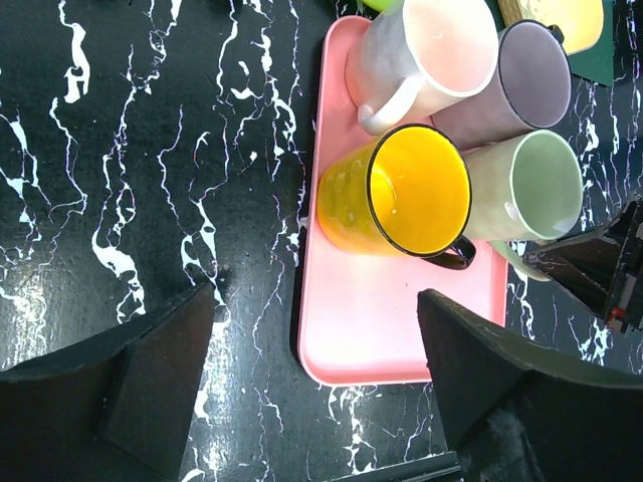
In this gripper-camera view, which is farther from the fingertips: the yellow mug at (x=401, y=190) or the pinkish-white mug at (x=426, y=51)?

the pinkish-white mug

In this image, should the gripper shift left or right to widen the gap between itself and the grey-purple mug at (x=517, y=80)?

left

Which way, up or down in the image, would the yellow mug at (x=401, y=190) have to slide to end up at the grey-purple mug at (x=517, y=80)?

up

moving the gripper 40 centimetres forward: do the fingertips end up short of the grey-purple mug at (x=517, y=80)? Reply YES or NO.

NO

